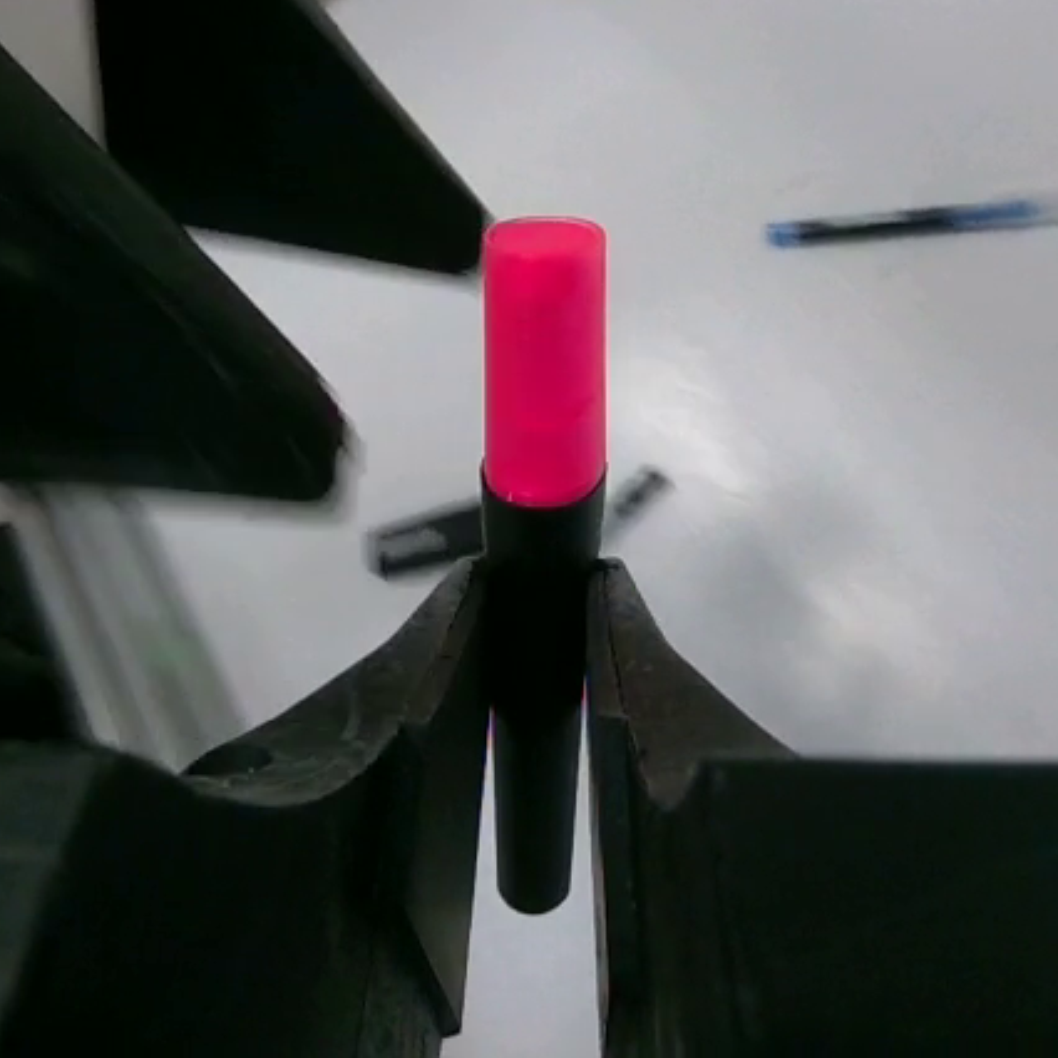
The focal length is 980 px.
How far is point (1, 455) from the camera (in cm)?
10.1
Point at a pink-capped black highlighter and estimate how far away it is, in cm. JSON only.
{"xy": [542, 485], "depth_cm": 12.6}
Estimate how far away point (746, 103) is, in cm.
48.0
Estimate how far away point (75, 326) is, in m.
0.10
